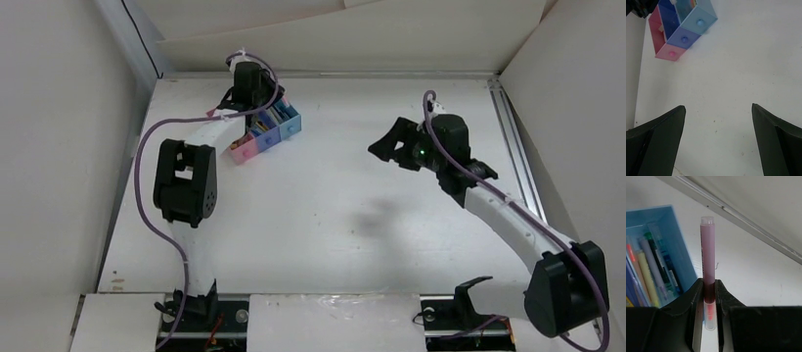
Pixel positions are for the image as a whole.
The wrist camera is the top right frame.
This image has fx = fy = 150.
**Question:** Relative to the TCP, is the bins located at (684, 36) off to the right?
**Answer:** Nope

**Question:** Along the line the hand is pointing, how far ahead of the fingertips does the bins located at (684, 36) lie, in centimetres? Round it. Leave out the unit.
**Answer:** 31

